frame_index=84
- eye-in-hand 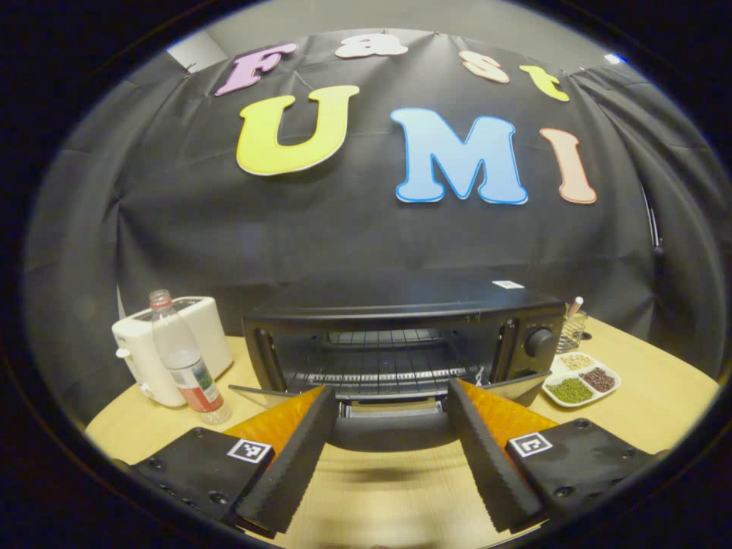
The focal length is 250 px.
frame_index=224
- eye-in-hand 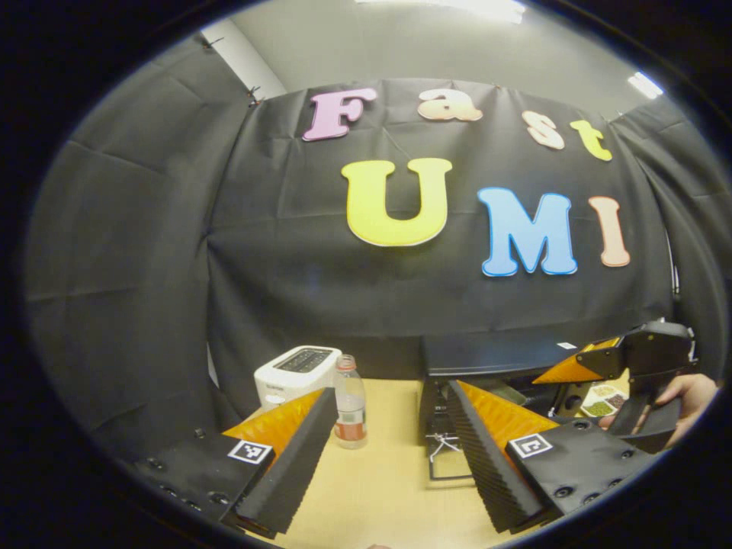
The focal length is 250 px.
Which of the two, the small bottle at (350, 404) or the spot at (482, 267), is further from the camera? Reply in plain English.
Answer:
Of the two, the small bottle at (350, 404) and the spot at (482, 267), the farther is the spot at (482, 267).
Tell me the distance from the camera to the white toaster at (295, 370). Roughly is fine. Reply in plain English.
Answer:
The image puts the white toaster at (295, 370) at a depth of 42 cm.
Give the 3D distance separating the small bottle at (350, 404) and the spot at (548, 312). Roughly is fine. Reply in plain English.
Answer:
The vector from the small bottle at (350, 404) to the spot at (548, 312) has a length of 67 cm.
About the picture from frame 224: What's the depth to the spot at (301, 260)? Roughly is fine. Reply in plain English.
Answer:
Looking through the camera, the spot at (301, 260) is about 74 cm away.
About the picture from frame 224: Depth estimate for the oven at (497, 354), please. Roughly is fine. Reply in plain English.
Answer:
The oven at (497, 354) is at a depth of 39 cm.
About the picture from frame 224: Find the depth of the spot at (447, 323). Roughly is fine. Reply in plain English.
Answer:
The camera sees the spot at (447, 323) at a depth of 67 cm.
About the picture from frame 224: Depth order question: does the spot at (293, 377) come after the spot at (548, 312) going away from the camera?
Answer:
No
